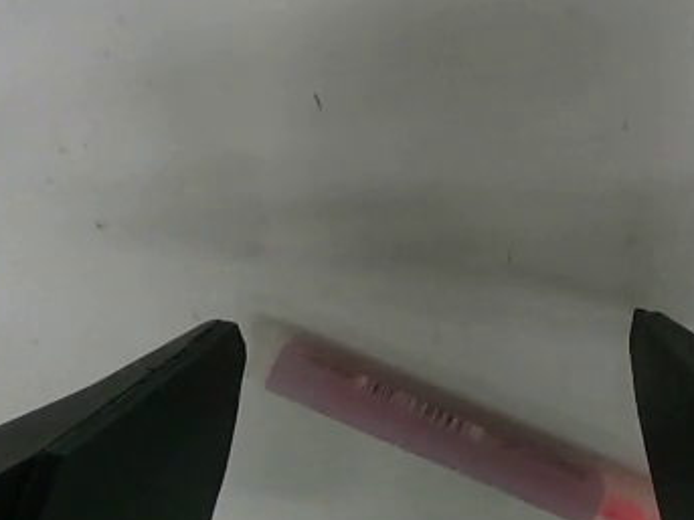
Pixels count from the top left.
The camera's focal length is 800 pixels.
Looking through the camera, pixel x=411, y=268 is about 16 centimetres away.
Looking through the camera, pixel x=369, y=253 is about 16 centimetres away.
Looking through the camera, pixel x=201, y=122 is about 16 centimetres away.
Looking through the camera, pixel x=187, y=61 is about 16 centimetres away.
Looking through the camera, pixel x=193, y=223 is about 17 centimetres away.
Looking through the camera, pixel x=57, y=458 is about 9 centimetres away.
